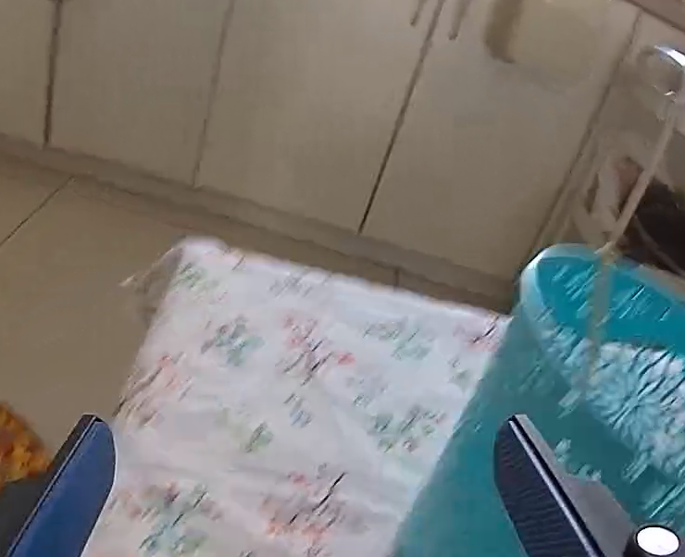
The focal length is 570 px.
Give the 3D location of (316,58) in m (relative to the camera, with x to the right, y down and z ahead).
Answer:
(-0.045, -0.412, 1.013)

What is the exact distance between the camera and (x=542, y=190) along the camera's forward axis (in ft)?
3.669

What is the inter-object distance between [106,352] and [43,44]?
0.680m

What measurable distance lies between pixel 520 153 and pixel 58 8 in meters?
0.983

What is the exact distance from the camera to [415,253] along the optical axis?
4.061 feet

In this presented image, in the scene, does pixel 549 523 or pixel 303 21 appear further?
pixel 303 21

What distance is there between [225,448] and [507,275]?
1.056 m

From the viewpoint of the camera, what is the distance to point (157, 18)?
97.8 cm

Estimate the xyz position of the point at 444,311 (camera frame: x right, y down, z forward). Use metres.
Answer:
(0.082, 0.026, 0.450)

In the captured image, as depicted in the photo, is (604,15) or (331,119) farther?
(331,119)

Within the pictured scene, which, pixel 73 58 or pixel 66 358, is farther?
pixel 73 58

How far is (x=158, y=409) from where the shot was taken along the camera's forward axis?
28.9 cm

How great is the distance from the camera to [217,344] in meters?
0.342

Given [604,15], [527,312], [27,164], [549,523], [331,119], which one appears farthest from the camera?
[27,164]

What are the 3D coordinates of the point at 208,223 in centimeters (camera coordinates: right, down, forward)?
(-28.9, -12.0, 120.8)

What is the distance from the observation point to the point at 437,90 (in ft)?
3.369

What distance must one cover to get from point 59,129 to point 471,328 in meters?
1.063

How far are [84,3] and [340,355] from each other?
3.217ft

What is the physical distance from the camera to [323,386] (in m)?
0.346

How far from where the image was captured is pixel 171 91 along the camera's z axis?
106.4cm

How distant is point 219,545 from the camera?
241 millimetres

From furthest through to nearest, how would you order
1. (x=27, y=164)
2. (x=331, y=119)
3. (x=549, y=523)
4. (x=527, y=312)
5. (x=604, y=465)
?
(x=27, y=164), (x=331, y=119), (x=527, y=312), (x=604, y=465), (x=549, y=523)

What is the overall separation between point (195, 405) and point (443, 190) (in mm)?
924
